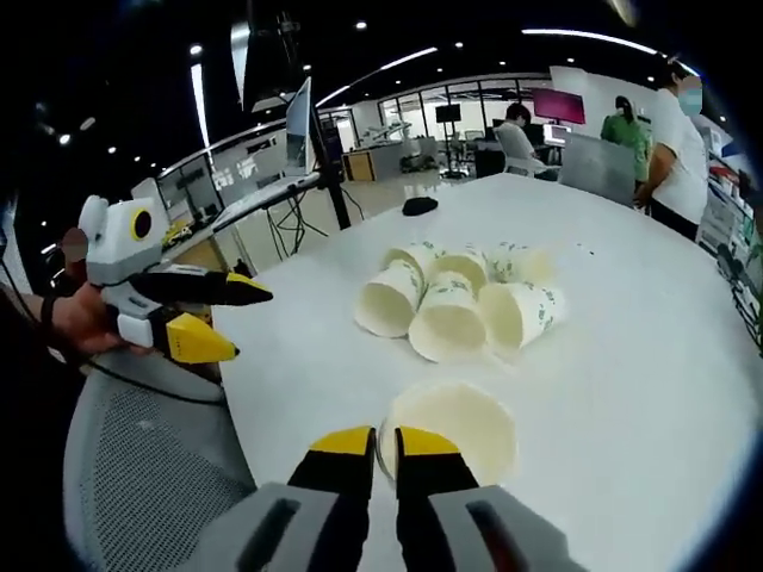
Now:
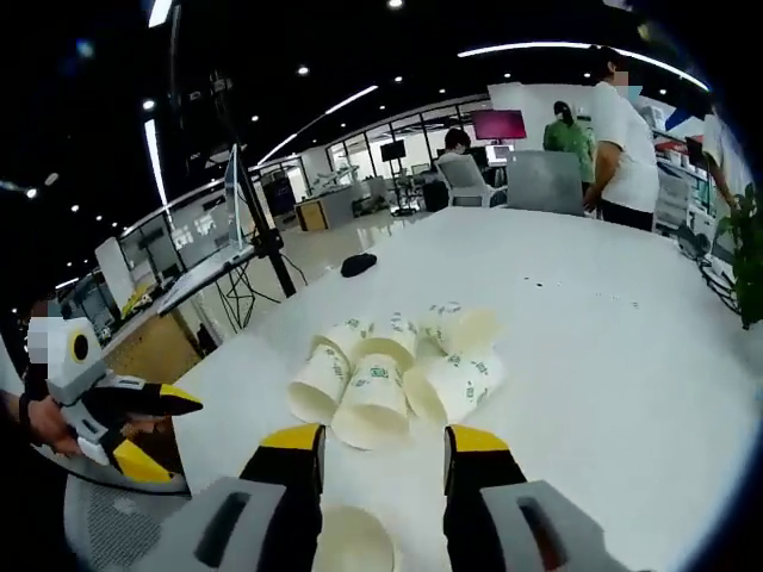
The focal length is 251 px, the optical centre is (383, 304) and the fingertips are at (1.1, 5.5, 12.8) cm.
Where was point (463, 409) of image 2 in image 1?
[534, 328]
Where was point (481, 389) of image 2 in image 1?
[548, 315]
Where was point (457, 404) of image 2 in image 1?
[530, 321]
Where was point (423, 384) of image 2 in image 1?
[502, 296]
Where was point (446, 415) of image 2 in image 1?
[522, 328]
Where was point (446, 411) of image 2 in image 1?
[522, 324]
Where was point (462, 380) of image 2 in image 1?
[535, 301]
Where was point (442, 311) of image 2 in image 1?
[512, 247]
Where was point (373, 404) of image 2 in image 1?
[459, 306]
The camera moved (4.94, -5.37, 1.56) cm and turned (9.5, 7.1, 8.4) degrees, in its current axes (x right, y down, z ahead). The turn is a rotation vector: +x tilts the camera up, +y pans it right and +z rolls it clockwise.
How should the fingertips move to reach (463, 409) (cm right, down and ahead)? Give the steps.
Same point in image 1: (534, 328)
Lens distortion: too large to triangulate
Estimated depth ~ 19.9 cm
Right of the camera ~ 7.0 cm
Down from the camera ~ 9.2 cm
Offset = (right, down, depth) - fingertips = (7.0, 9.2, 19.9) - (1.1, 5.5, 12.8) = (5.9, 3.7, 7.1) cm
Between the fingers? no
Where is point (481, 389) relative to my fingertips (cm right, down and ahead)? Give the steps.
Same point in image 1: (548, 315)
Lens distortion: too large to triangulate
Estimated depth ~ 21.0 cm
Right of the camera ~ 9.0 cm
Down from the camera ~ 7.8 cm
Offset = (right, down, depth) - fingertips = (9.0, 7.8, 21.0) - (1.1, 5.5, 12.8) = (7.9, 2.3, 8.2) cm
Between the fingers? no
